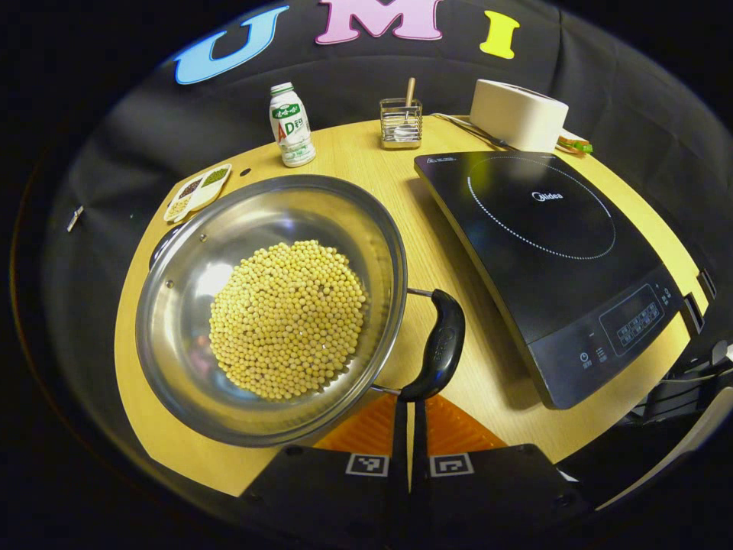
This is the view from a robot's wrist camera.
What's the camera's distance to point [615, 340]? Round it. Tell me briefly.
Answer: The depth is 4 inches.
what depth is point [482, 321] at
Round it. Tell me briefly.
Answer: About 8 inches from the camera.
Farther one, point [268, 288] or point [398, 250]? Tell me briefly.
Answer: Point [268, 288] is further.
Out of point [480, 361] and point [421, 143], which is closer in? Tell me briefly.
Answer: point [480, 361]
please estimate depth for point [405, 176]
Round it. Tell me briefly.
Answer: It's 14 inches away.
